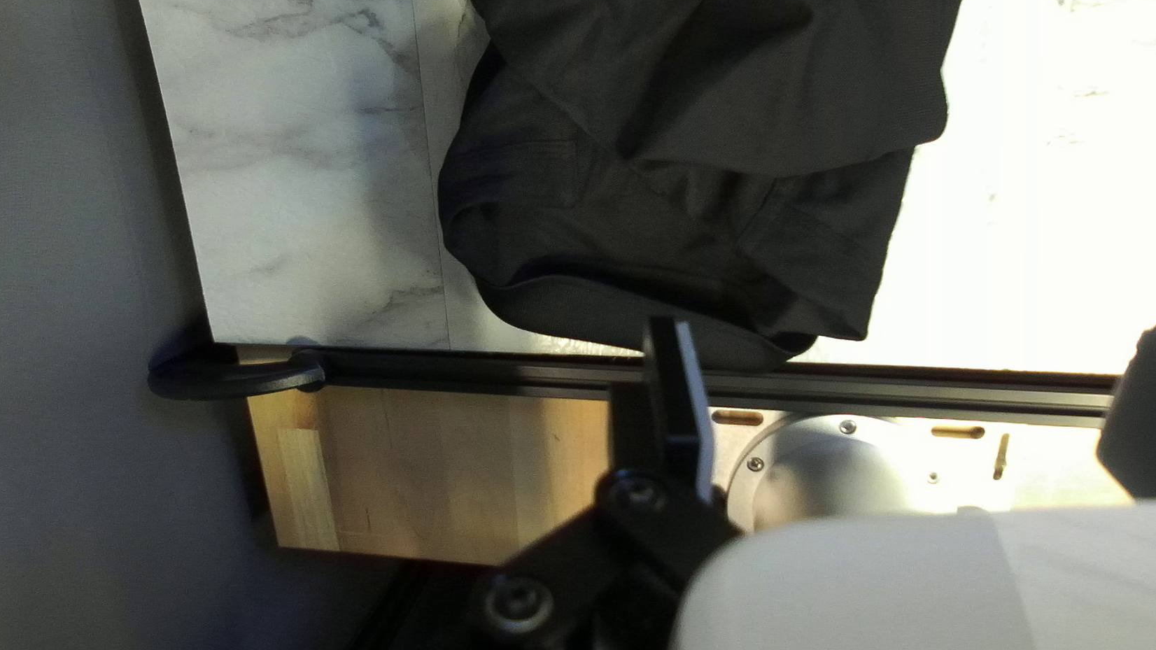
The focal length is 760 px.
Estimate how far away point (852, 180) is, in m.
0.350
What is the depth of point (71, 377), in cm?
40.8
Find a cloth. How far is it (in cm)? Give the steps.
Position in the image: (706, 103)
Edge pixels: (445, 162), (909, 162)
Size in the image = 909 - 445 = 464 px
Actual size ≈ 21.4 cm
Depth = focal length × actual size / size in the image = 760 × 21.4 / 464 = 35.1 cm
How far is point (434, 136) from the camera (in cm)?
40.6
